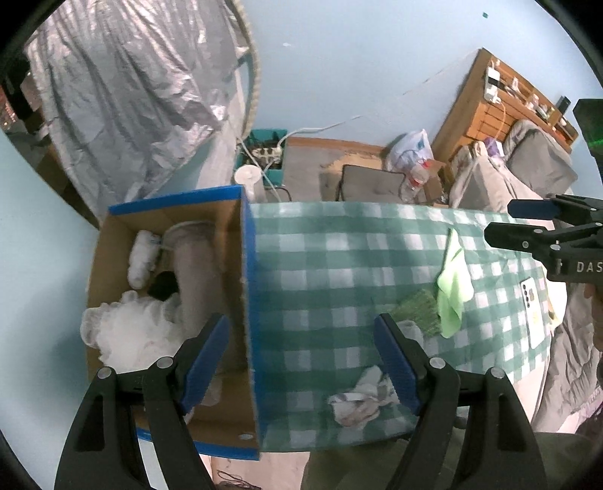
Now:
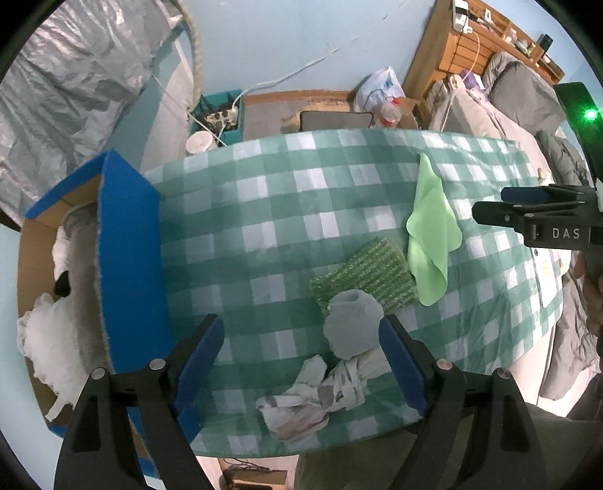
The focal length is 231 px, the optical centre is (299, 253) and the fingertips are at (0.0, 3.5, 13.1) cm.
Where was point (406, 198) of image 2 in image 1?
[439, 262]
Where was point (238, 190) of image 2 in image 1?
[326, 241]
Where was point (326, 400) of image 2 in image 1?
[380, 397]
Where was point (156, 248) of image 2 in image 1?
[253, 274]
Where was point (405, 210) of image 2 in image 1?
[437, 270]
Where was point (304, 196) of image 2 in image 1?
[373, 254]
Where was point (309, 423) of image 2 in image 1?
[365, 415]
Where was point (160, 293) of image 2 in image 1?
[255, 311]
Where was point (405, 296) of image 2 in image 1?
[433, 329]
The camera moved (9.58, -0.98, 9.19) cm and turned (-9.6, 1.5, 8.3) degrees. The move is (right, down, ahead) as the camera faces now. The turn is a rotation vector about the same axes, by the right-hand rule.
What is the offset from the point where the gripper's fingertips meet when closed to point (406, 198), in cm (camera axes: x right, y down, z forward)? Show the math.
Match in image 1: (439, 262)
Lens distortion: too large to triangulate
Estimated depth ~ 25.9 cm
Right of the camera ~ 13.2 cm
Down from the camera ~ -6.8 cm
From the fingertips = (right, down, depth) - fingertips = (13.2, -6.8, 25.9) - (0.0, 3.5, 13.1) = (13.2, -10.3, 12.8) cm
Would the fingertips close on that exact spot? no
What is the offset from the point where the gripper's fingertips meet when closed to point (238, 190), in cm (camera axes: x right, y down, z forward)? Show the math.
Match in image 1: (326, 241)
Lens distortion: small
Corrected for the turn = (326, 241) rotated by (9.6, -1.5, -8.3) degrees = (316, 198)
Shift in x = 316 - 238 = 78 px
Pixels from centre = 316 - 299 = 17 px
Depth = (focal length * move right - pixels from centre * move ahead) / shift = (231 * 9.58 - 17 * 9.19) / 78 = (2212.98 - 156.23) / 78 = 2056.75 / 78 = 26.4 cm
Right of the camera ~ -7.3 cm
Down from the camera ~ -7.5 cm
From the fingertips = (right, down, depth) - fingertips = (-7.3, -7.5, 26.4) - (0.0, 3.5, 13.1) = (-7.3, -11.0, 13.3) cm
Would the fingertips close on that exact spot? no
